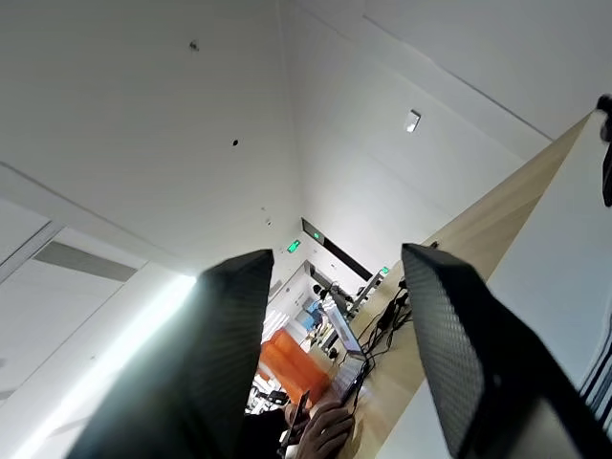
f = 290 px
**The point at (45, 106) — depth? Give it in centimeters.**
Looks like 116 centimeters.

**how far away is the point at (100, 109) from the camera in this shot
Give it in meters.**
1.32 meters from the camera.

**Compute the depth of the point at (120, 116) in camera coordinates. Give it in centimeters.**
Around 140 centimeters.

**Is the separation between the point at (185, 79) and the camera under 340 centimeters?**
yep

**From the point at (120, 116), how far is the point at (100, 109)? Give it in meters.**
I'd say 0.09 meters.

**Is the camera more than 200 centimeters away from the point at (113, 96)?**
nope

